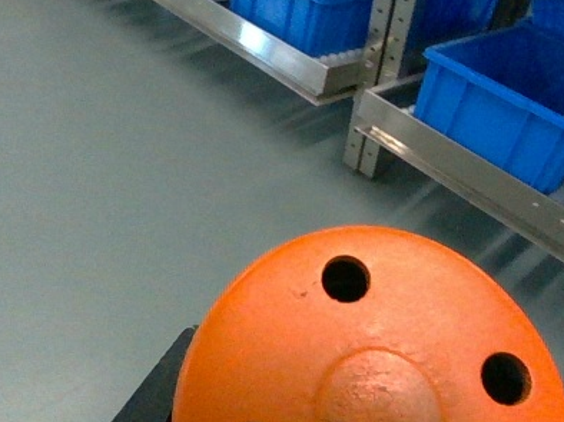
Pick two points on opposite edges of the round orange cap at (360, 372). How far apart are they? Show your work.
Real span ≈ 4.6 cm
Edges: (181, 372), (557, 372)
Span in the image = 557 - 181 = 376 px
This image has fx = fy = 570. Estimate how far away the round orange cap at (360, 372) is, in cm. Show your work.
Distance = focal length * real span / span in the image = 570 * 4.6 / 376 = 7.0 cm
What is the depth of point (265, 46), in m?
1.511
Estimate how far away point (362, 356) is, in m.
0.067
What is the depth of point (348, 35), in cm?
150.7
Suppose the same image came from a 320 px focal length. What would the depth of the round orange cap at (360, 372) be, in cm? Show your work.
Distance = focal length * real span / span in the image = 320 * 4.6 / 376 = 3.9 cm
